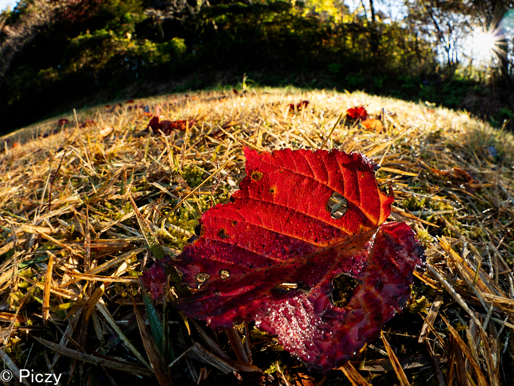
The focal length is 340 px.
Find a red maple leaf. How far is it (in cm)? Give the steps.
Position in the image: (299, 256)
Opposite edges: (145, 272), (418, 243)
Size in pixels = √((418 - 145)² + (272 - 243)²) = 275 px
Actual size ≈ 7.8 cm
Distance = focal length × actual size / size in pixels = 340 × 7.8 / 275 = 9.6 cm
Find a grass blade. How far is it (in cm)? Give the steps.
Position in the image: (147, 231)
Opposite edges: (127, 190), (161, 258)
Size in pixels = √((161 - 127)² + (258 - 190)²) = 76 px
Actual size ≈ 2.5 cm
Distance = focal length × actual size / size in pixels = 340 × 2.5 / 76 = 11.2 cm
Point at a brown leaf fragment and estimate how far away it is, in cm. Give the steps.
Position in the image: (430, 317)
Opposite edges: (420, 343), (441, 293)
Size in pixels = √((441 - 420)² + (343 - 293)²) = 54 px
Actual size ≈ 1.8 cm
Distance = focal length × actual size / size in pixels = 340 × 1.8 / 54 = 11.3 cm
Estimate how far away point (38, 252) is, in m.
0.137
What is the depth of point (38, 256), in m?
0.138
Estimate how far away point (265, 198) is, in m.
0.099
